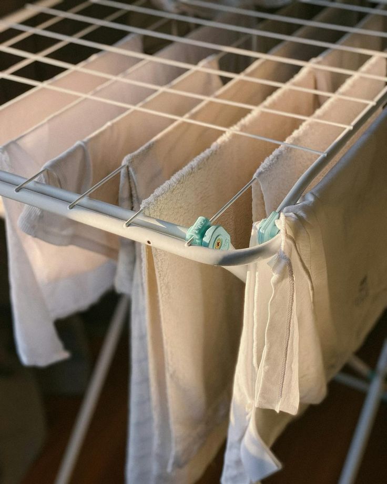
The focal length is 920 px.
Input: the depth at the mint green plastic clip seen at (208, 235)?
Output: 1.009m.
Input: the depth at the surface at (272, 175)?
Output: 1.162m.
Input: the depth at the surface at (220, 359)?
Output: 1.437m.
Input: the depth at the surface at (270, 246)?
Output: 1.000m.
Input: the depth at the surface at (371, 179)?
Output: 1.156m.
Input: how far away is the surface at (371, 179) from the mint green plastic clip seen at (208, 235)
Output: 0.265m.
